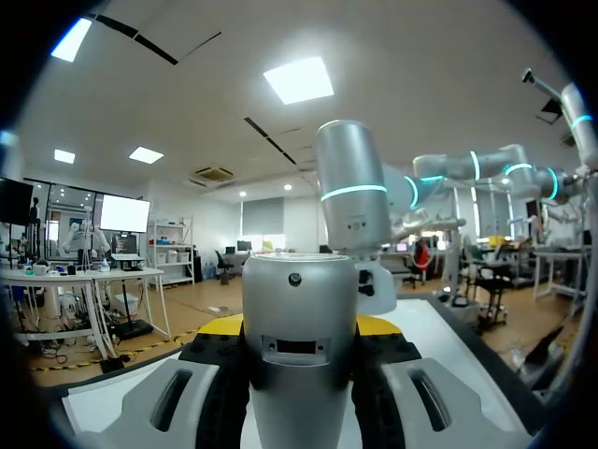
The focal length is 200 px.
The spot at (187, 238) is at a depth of 472 cm.
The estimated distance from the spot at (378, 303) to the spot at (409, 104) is 264 cm.
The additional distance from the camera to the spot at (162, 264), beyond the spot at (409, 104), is 167 cm.
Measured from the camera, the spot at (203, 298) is 318 cm away.
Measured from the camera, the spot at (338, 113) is 224 cm away.
